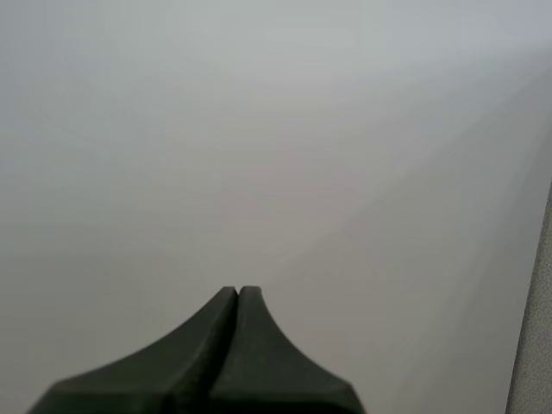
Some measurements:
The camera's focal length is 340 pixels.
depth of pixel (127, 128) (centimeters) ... 28
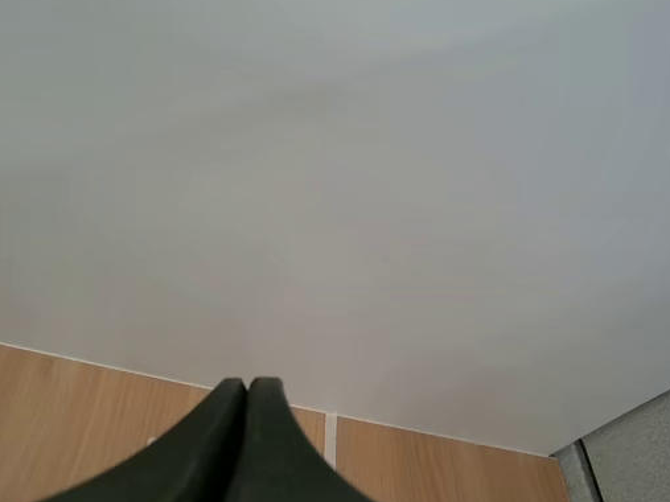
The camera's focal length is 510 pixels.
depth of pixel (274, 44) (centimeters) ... 24
